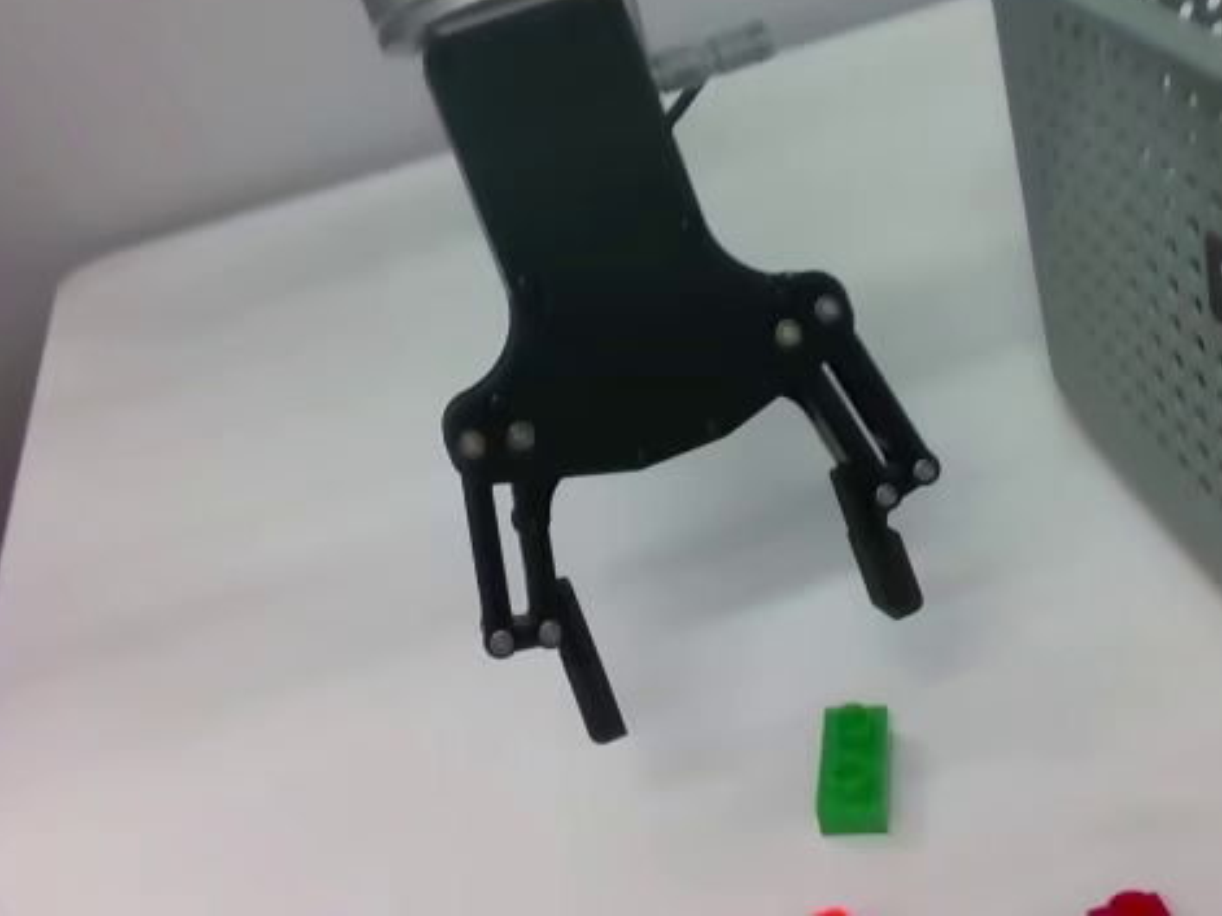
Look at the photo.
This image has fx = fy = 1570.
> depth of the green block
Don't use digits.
thirty-seven centimetres
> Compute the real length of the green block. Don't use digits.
three centimetres
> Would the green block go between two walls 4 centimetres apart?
yes
